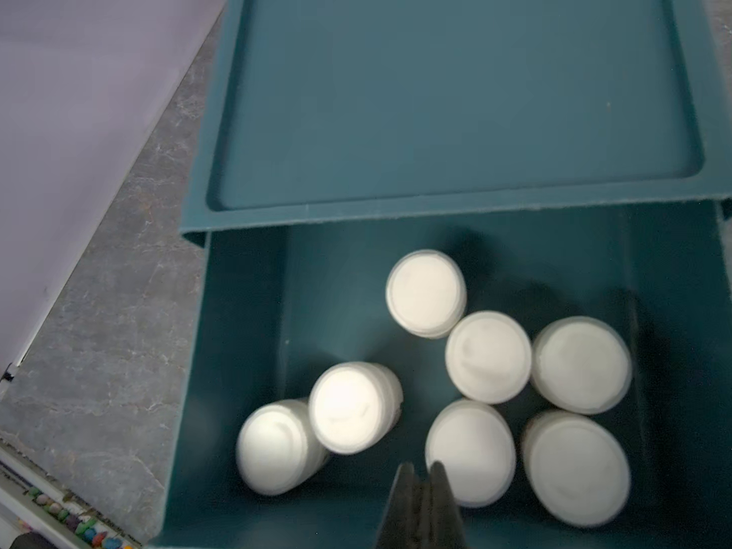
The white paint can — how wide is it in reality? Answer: 33 mm
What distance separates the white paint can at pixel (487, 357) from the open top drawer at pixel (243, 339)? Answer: 106 mm
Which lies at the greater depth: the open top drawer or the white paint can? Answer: the open top drawer
